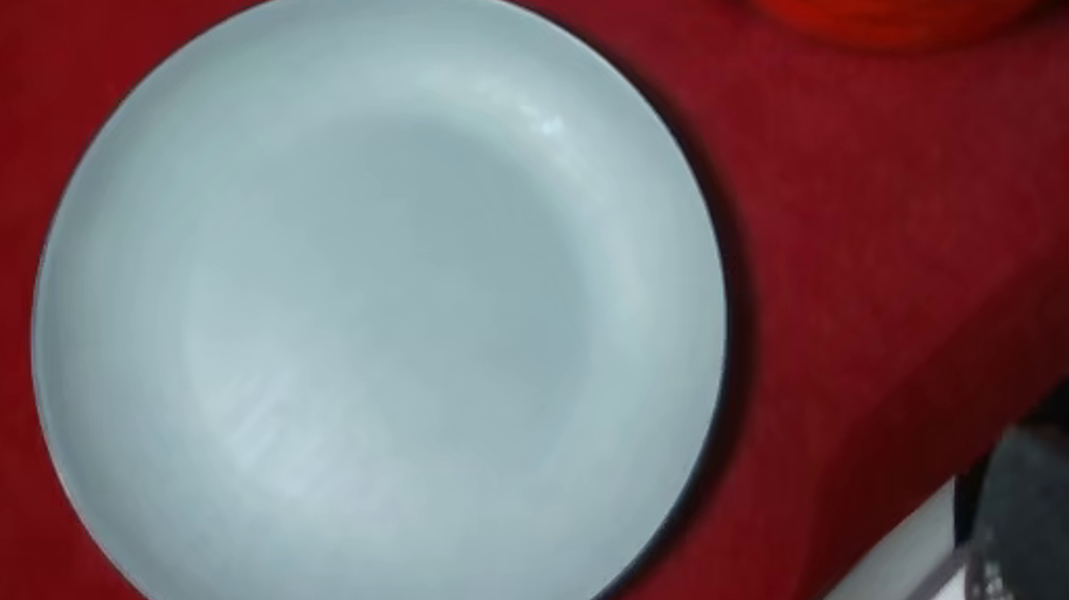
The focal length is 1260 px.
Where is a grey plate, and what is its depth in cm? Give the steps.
Pixel: (382, 321)
Edge pixels: (34, 331), (724, 331)
Span in pixels = 724 - 34 = 690 px
Actual span: about 21.8 cm
Depth = focal length * actual span / span in pixels = 1260 * 21.8 / 690 = 39.8 cm
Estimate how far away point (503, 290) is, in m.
0.408
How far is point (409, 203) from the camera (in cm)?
41.8
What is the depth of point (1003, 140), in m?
0.406
